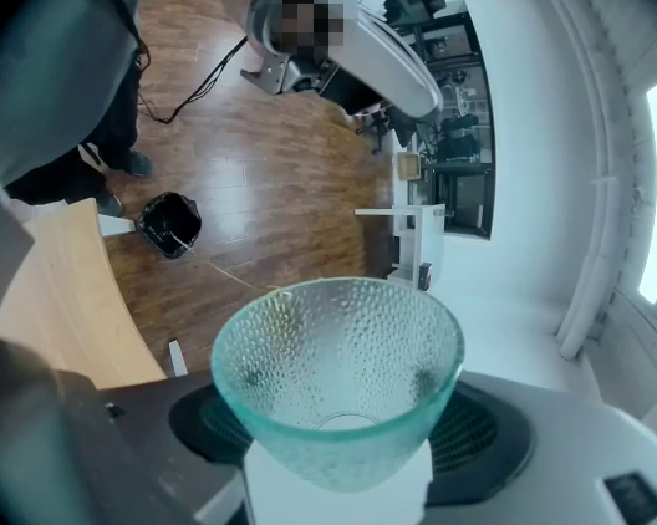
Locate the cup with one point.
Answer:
(335, 376)

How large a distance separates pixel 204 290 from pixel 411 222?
282.9 centimetres

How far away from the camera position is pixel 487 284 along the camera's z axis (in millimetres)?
1899

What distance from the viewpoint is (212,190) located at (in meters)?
1.03

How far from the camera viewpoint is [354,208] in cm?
198.0

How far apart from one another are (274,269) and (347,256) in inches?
33.94

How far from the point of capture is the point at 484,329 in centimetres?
149.8

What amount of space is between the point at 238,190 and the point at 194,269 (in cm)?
56.5

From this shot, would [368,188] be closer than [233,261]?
No

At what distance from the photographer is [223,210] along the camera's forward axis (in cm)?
110.2

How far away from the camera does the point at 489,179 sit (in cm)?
180.2

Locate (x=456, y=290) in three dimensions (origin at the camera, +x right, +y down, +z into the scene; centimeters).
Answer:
(175.8, 37.7, 224.9)

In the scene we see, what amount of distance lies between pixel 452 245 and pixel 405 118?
1622 millimetres

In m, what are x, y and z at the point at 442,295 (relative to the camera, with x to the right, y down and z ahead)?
(1.492, 0.426, 2.192)

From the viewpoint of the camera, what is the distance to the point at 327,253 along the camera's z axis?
179.3cm

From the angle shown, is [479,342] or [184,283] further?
[479,342]

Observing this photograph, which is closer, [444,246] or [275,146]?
[275,146]

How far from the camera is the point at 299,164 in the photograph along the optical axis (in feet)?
4.69
